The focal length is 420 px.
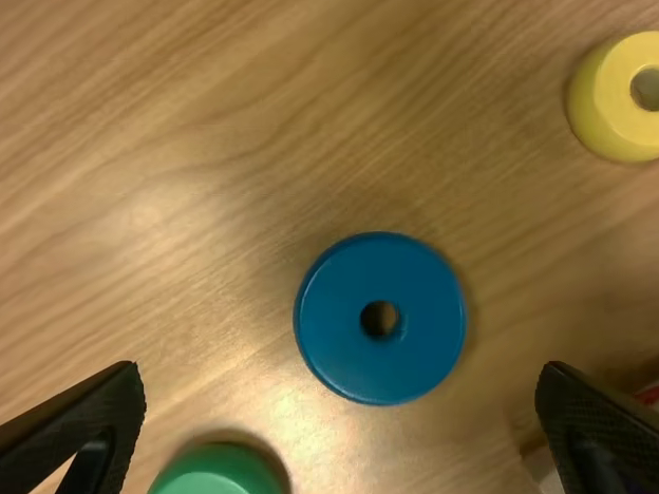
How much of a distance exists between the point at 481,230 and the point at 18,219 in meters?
0.202

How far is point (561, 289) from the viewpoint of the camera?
170 mm

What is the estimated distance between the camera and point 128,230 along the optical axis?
7.10 inches

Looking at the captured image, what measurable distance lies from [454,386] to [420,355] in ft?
0.102

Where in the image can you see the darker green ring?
[220, 480]

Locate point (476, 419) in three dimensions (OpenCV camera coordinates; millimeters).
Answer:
(62, 72, 172)

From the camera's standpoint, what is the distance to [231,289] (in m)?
0.178

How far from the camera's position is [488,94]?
172mm

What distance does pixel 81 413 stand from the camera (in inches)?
2.58

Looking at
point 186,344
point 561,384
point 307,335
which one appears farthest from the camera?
point 186,344

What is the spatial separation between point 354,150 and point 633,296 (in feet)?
0.428

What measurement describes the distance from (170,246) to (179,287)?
0.060ft

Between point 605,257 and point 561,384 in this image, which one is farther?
point 605,257

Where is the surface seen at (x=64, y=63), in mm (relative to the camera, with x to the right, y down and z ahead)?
(-117, -81, 182)

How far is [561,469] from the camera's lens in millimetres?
74

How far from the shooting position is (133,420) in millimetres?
78

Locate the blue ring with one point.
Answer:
(346, 345)

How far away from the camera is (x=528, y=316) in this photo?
171mm

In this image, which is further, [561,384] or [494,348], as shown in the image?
[494,348]
